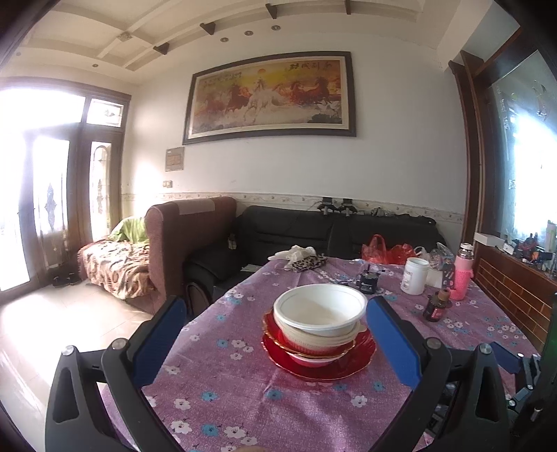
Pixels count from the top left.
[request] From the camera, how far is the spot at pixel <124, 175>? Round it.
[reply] The spot at pixel <124, 175> sits about 104 in away.
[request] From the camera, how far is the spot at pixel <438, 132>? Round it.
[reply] The spot at pixel <438, 132> sits about 56 in away.
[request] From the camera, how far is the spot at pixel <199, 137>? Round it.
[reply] The spot at pixel <199, 137> sits about 85 in away.
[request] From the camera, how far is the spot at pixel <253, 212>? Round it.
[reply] The spot at pixel <253, 212> sits about 76 in away.
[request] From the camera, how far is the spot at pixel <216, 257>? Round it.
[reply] The spot at pixel <216, 257> sits about 62 in away.
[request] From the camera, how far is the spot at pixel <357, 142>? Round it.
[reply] The spot at pixel <357, 142> sits about 68 in away.
